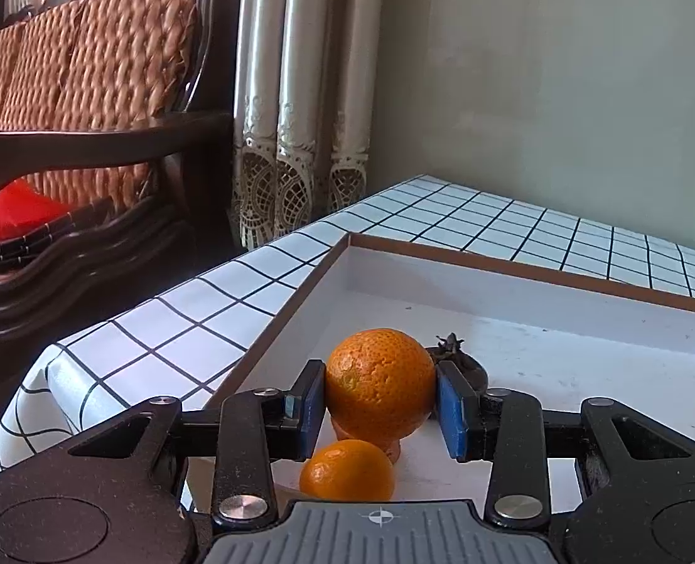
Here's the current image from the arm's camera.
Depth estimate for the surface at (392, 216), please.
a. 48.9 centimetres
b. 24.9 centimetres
a
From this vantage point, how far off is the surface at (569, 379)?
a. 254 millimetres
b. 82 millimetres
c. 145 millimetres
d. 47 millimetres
a
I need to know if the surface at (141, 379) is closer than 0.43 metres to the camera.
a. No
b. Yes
b
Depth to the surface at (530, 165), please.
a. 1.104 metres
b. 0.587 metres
b
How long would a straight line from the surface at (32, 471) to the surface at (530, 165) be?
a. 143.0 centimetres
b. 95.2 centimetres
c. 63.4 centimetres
c
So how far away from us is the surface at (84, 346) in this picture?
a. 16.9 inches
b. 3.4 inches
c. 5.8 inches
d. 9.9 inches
d
